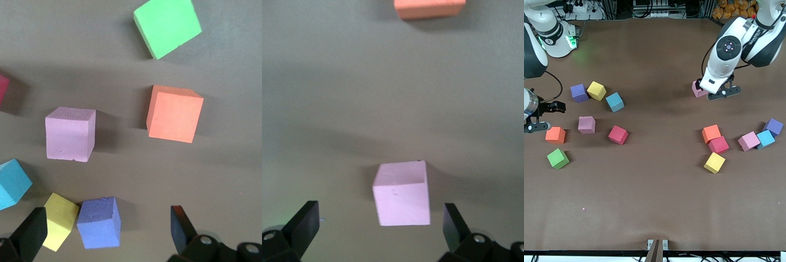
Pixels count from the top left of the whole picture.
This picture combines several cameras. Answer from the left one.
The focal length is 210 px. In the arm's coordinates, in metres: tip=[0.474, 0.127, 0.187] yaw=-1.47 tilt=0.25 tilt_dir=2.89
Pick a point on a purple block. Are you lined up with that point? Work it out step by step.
Purple block: at (99, 221)
Going straight down, the gripper lands at: (125, 127)
Offset right in the image ≈ -0.040 m
Offset up in the image ≈ -0.144 m
Image right, in the arm's axes = (cos(yaw), sin(yaw)) = (cos(-1.47), sin(-1.47)) = (0.101, -0.995)
Image up, in the arm's axes = (-sin(yaw), cos(yaw)) = (0.995, 0.101)
Move = offset right × image right + offset up × image up = -0.040 × (0.101, -0.995) + (-0.144) × (0.995, 0.101) = (-0.147, 0.025) m
Target = tip + move = (0.474, 0.127) + (-0.147, 0.025) = (0.327, 0.152) m
Length of the move = √((-0.147)² + 0.025²) = 0.149 m
Lined up (within 0.02 m)? 0.149 ≥ 0.02, so no
